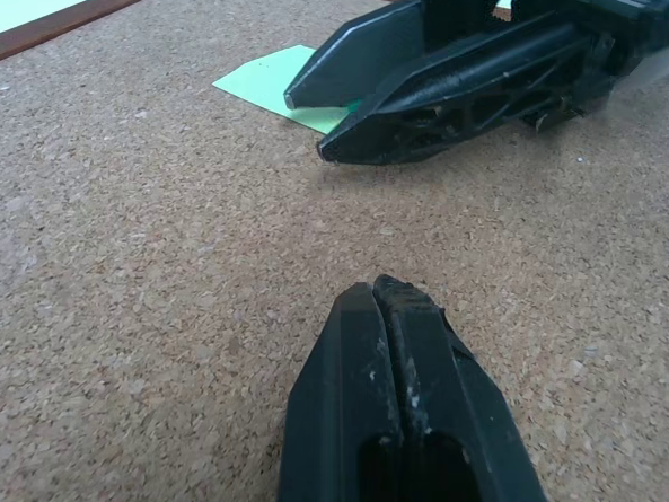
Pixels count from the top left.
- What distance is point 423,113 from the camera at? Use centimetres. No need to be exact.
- 12 cm
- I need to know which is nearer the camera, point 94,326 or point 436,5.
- point 94,326
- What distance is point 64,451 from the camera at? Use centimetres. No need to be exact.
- 8 cm
